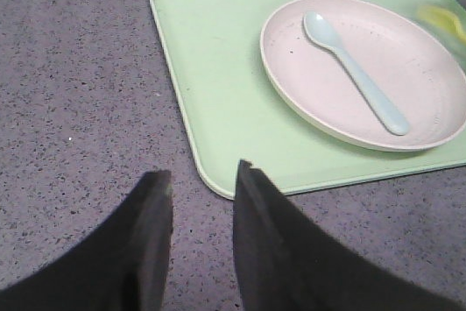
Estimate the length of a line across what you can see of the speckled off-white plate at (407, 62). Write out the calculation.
True size ~ 19.5 cm
Edges: (264, 24), (465, 124)
Size in the image = sqrt((465 - 264)**2 + (124 - 24)**2) = 225 px
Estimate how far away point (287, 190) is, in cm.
31.5
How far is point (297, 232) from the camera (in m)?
0.08
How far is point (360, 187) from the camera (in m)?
0.34
